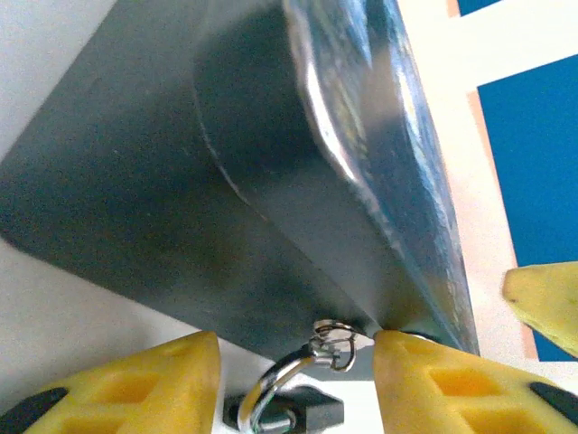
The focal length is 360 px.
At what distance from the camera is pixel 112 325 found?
0.090m

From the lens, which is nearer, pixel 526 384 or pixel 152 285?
pixel 526 384

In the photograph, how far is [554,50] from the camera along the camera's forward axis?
0.497m

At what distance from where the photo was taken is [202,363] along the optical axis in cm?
7.5

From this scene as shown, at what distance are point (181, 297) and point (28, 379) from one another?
0.034 meters

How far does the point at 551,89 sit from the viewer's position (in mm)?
501

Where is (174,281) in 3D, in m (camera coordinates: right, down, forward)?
(-0.026, 0.015, 0.081)

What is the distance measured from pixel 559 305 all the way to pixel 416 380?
160 mm

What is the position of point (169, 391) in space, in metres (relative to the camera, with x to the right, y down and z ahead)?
(-0.021, 0.031, 0.062)

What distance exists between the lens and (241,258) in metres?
0.066

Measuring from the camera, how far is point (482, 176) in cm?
54.2

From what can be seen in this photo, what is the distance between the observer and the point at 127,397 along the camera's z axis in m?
0.069

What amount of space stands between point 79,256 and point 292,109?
6.1 cm

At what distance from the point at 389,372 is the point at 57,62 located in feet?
0.362

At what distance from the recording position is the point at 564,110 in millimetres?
495

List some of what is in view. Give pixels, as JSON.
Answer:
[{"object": "padlock", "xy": [302, 411]}]

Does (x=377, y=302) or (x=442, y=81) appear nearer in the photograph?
(x=377, y=302)
